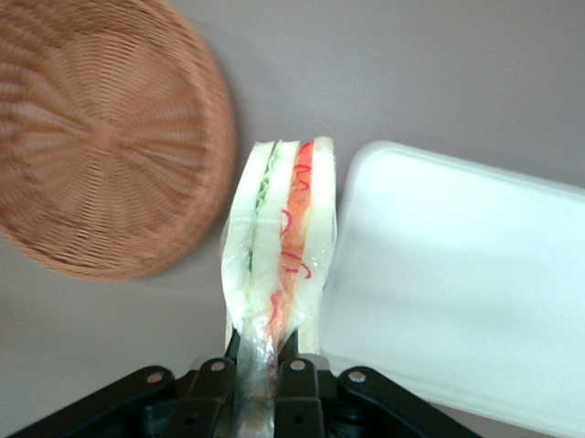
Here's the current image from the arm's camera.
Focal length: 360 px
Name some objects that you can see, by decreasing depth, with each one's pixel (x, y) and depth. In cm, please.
white plastic tray: [462, 283], 38.5 cm
brown wicker basket: [118, 148], 38.2 cm

